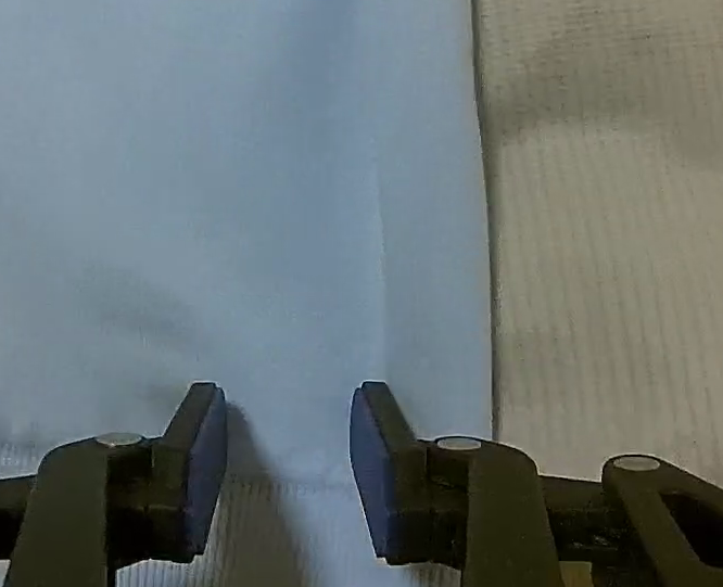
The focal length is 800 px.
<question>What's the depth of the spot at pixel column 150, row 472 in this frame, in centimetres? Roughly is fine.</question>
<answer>~10cm</answer>
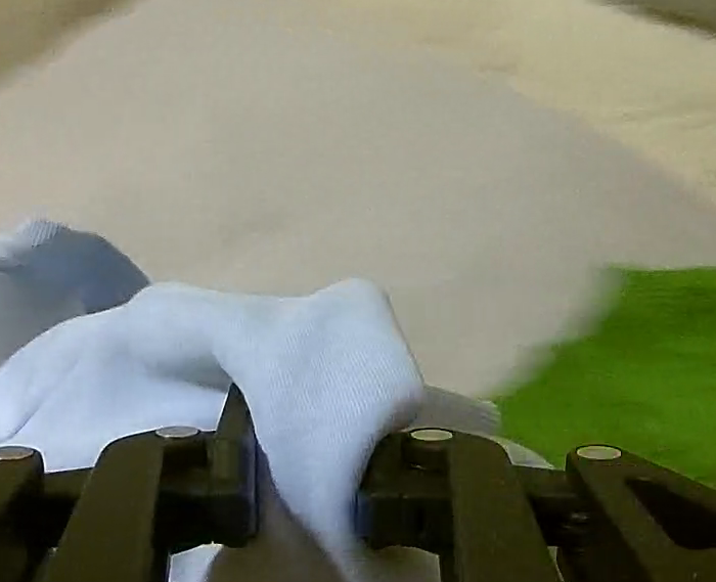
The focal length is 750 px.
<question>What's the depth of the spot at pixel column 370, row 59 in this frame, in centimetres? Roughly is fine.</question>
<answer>~77cm</answer>
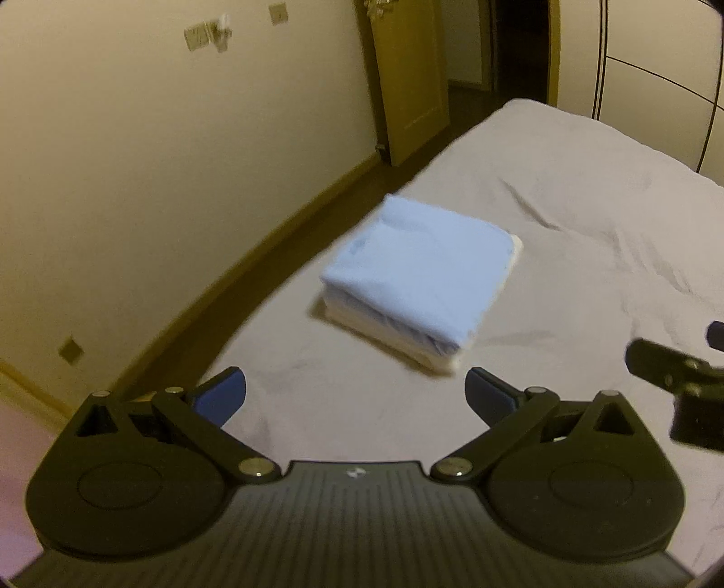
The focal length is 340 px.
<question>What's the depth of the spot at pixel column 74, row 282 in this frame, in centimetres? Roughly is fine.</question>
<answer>~87cm</answer>
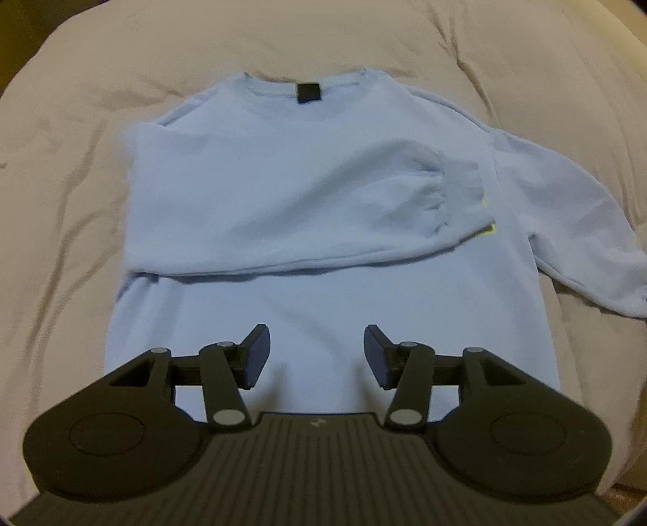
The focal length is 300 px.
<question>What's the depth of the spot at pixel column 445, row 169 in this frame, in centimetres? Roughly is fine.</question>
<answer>~31cm</answer>
